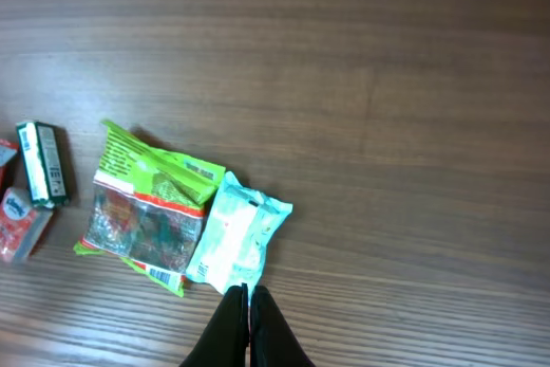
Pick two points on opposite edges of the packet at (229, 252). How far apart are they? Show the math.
True size: about 10.9 cm
Edge pixels: (214, 286), (258, 191)
Apparent size = sqrt((258 - 214)^2 + (286 - 191)^2) = 105 px
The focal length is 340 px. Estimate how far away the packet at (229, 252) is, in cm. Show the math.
Depth = focal length * true size / apparent size = 340 * 10.9 / 105 = 35.3 cm
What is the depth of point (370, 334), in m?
0.360
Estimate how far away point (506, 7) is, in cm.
34.4
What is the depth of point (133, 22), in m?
0.402
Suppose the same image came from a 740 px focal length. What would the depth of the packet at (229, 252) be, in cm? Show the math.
Depth = focal length * true size / apparent size = 740 * 10.9 / 105 = 76.8 cm
